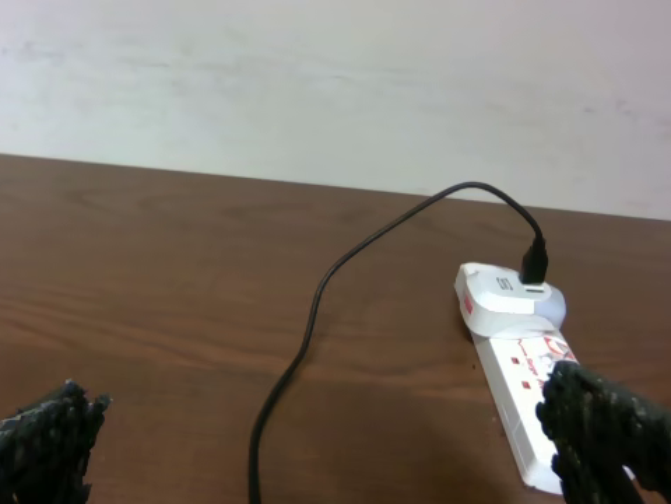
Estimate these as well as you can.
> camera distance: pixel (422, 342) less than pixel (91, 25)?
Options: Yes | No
Yes
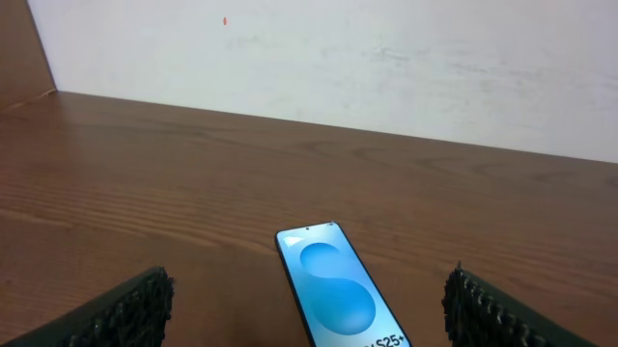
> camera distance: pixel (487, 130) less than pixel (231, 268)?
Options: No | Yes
No
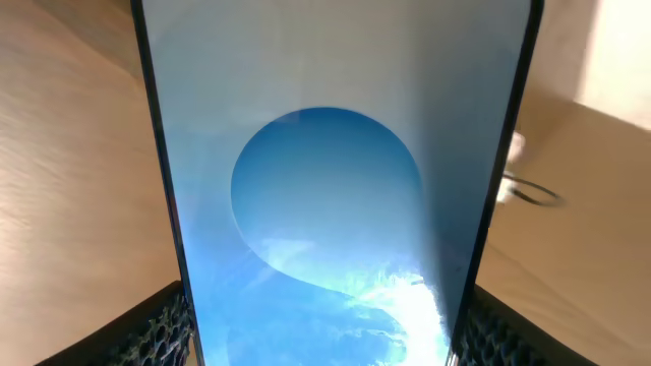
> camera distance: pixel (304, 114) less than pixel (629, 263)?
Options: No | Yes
Yes
